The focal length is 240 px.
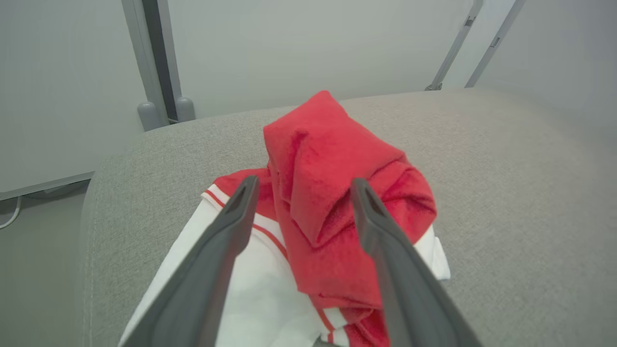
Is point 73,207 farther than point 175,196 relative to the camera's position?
Yes

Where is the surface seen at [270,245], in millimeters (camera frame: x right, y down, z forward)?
(-29, 59, 187)

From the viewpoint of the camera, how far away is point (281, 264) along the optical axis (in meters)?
0.175

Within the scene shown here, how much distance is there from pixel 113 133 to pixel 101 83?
0.122 m

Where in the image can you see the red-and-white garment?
[333,202]

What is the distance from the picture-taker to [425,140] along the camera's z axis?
1.124 ft

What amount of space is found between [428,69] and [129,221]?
114.2 cm

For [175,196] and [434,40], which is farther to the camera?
[434,40]

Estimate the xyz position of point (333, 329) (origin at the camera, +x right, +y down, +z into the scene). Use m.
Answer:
(0.016, 0.091, 0.134)

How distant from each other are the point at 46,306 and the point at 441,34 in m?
1.362

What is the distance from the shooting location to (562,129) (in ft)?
1.655

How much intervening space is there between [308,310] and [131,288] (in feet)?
0.413

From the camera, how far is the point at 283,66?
64.7 cm

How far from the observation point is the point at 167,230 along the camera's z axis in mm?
193

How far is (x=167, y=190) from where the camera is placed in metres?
0.223

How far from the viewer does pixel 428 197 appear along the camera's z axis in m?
0.144

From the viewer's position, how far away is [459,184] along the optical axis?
0.279 meters
